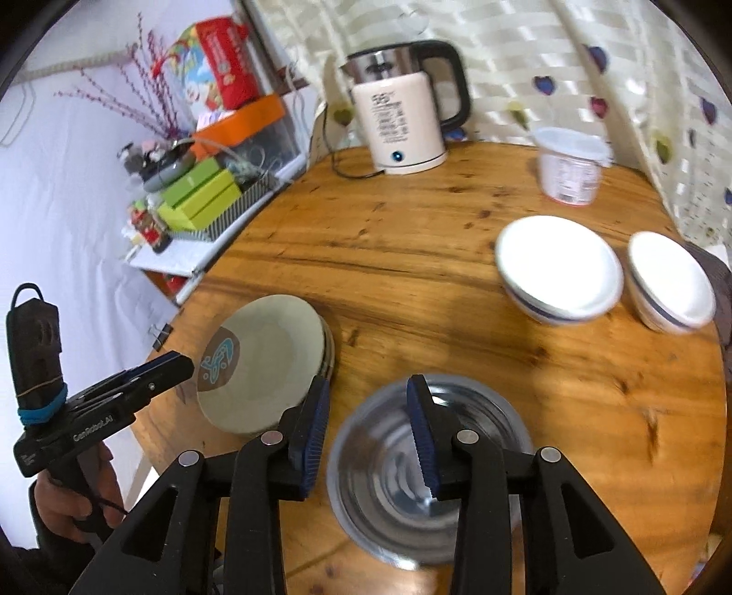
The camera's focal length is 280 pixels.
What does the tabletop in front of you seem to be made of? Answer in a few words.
Wood with visible knots
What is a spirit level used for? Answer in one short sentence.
It shows whether a surface is perfectly horizontal or vertical.
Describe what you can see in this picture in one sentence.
Black grippers reach over a table that holds bowls, a stack of round plates or mats, a lidded tub and a kettle, with a patterned curtain behind and a cluttered shelf to the left.
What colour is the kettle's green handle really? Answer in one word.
Black
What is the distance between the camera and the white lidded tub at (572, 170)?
25 cm
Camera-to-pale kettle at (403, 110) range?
36 cm
